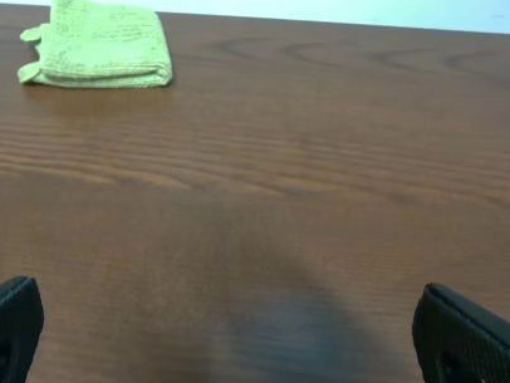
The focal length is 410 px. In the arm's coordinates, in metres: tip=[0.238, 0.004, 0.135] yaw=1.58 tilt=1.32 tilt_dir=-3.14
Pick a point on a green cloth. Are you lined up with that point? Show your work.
Green cloth: at (101, 42)
Where the gripper would land, going straight down: below the image
Error right in the image ~ -0.130 m
Error up in the image ~ 0.361 m
Image right, in the arm's axes = (cos(yaw), sin(yaw)) = (cos(1.58), sin(1.58)) = (-0.009, 1.000)
Image up, in the arm's axes = (-sin(yaw), cos(yaw)) = (-1.000, -0.009)
Move = error right * image right + error up * image up = -0.130 * (-0.009, 1.000) + 0.361 * (-1.000, -0.009) = (-0.360, -0.133) m
Goal = tip + move = (0.238, 0.004) + (-0.360, -0.133) = (-0.122, -0.129) m
Length of the move = sqrt((-0.360)**2 + (-0.133)**2) = 0.384 m
Lined up (within 0.02 m)? 0.384 >= 0.02, so no
